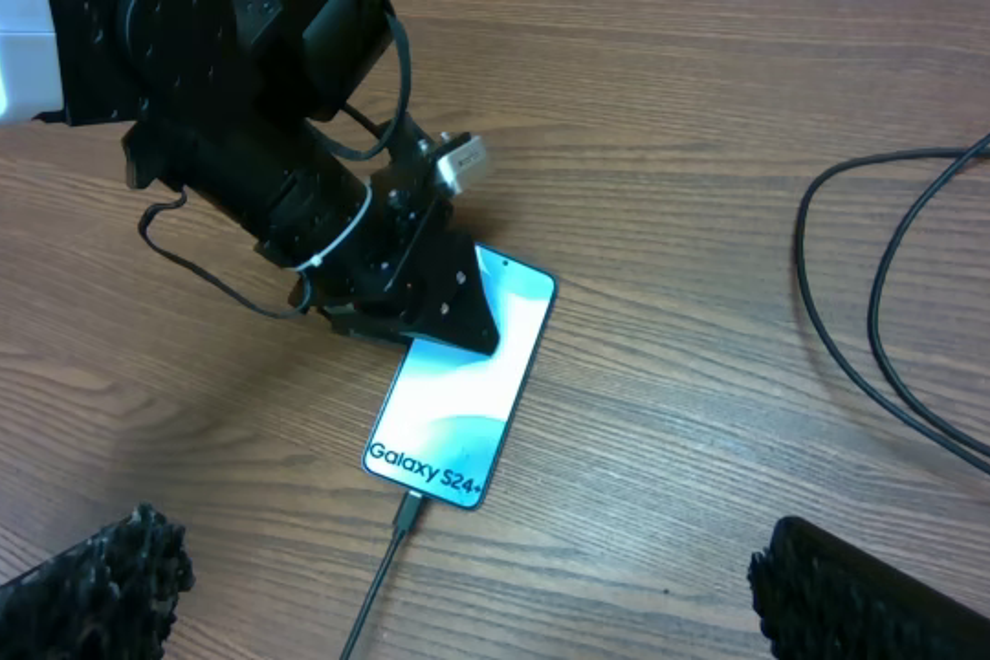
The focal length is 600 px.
Is the phone near (446, 413) at a distance of less than 50 centimetres from the tips of the gripper fingers?
Yes

